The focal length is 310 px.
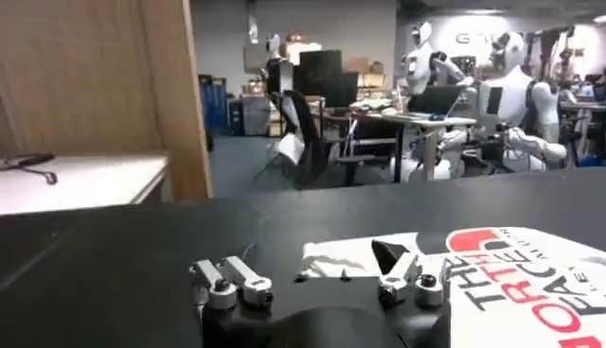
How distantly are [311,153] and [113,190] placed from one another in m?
1.13

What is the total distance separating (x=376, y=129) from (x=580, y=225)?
4.10 m

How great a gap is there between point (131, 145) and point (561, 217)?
1.43 meters

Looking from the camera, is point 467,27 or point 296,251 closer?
point 296,251

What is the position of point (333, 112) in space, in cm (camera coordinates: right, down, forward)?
(28.7, -54.1, 272.0)

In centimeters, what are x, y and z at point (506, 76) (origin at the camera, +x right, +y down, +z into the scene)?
(128.4, -61.3, 193.7)

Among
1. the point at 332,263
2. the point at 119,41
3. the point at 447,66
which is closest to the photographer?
the point at 332,263

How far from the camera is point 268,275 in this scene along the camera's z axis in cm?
37.2

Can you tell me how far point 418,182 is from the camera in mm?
680

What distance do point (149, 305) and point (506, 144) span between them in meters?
1.79

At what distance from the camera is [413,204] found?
565 mm

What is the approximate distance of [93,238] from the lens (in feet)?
1.56

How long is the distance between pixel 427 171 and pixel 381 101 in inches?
32.18

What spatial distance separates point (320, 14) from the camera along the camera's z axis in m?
6.78

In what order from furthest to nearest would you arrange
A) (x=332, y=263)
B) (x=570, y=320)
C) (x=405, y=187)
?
1. (x=405, y=187)
2. (x=332, y=263)
3. (x=570, y=320)

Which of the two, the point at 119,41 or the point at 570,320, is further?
the point at 119,41

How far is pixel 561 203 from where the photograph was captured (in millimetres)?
549

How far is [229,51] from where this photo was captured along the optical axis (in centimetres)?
702.8

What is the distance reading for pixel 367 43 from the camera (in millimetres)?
6896

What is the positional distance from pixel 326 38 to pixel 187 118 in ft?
21.54

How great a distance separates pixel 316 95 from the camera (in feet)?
8.07

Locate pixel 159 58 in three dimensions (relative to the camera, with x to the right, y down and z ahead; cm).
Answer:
(-53.3, -43.8, 117.2)

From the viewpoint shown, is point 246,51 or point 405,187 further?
point 246,51
